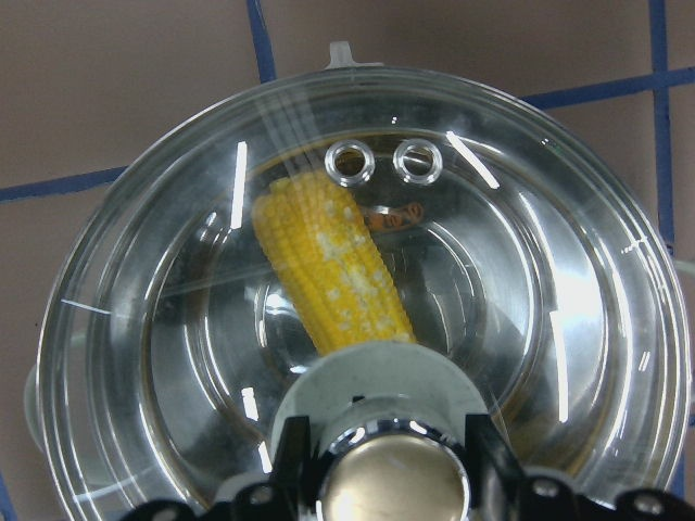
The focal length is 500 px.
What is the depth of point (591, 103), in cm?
31.3
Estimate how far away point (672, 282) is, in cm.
18.8
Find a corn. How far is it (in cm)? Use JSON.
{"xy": [312, 233], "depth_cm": 23.0}
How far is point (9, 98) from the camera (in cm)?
30.5
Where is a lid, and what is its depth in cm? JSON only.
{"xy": [424, 211], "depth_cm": 27.1}
